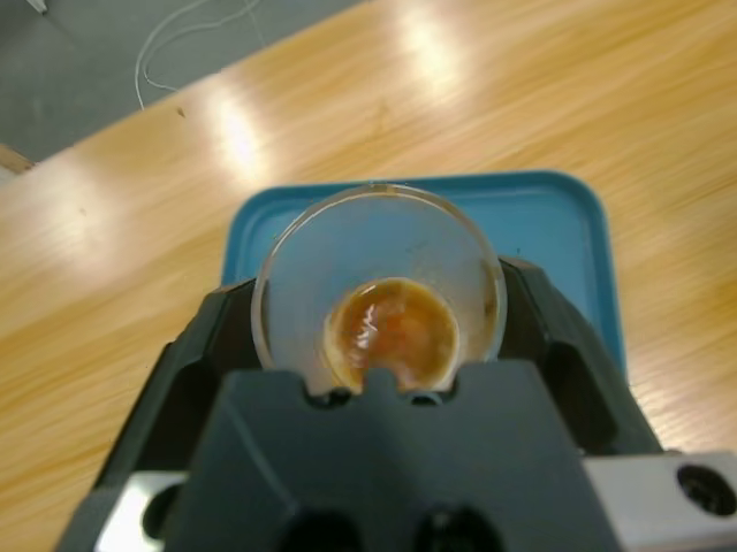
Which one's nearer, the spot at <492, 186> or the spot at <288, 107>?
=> The spot at <492, 186>.
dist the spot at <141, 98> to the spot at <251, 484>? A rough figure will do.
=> 190 centimeters.
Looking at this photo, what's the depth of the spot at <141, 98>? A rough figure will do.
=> 142 centimeters.
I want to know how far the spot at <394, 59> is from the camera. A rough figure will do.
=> 27 centimeters.
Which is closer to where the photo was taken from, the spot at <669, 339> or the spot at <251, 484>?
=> The spot at <251, 484>.
